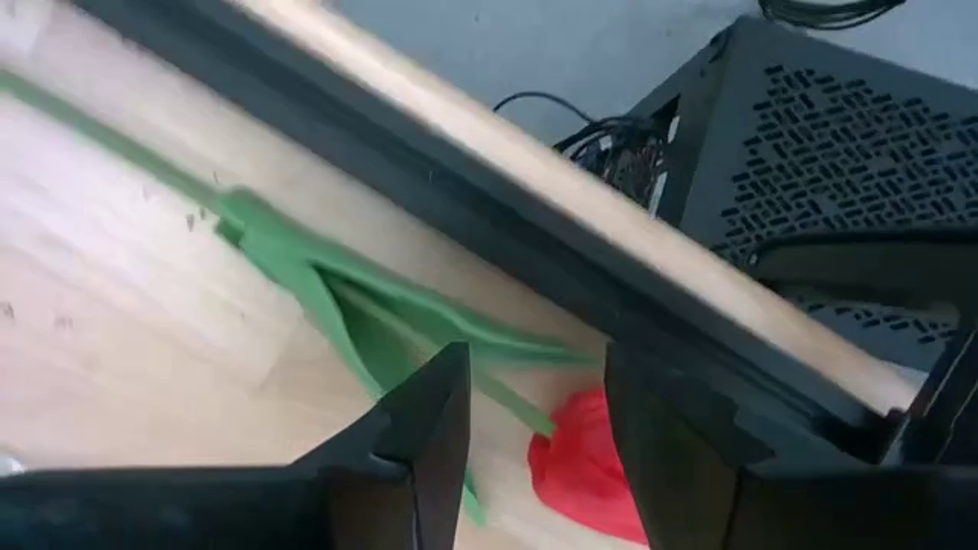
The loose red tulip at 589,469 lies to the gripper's right.
